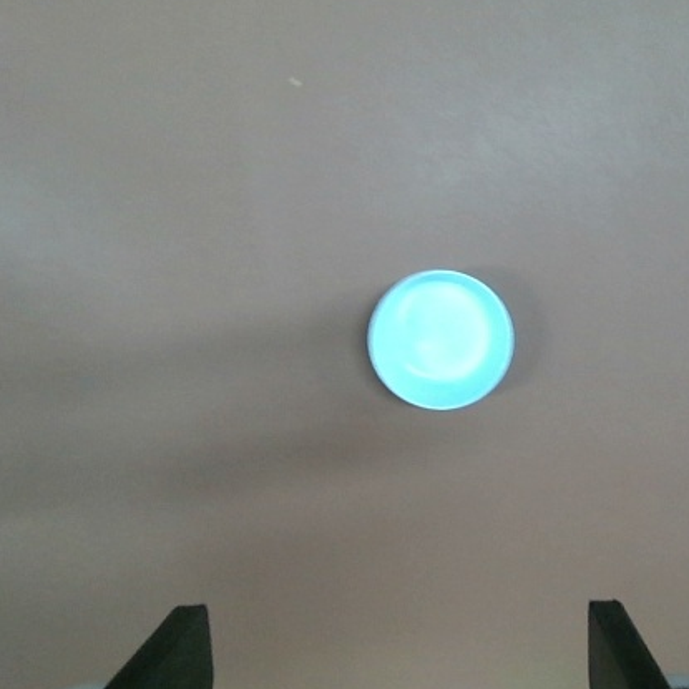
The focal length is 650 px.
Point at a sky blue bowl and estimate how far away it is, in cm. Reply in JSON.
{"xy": [440, 327], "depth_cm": 57.3}
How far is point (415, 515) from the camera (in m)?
0.63
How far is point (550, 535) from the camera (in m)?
0.64
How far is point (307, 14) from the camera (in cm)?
51.5
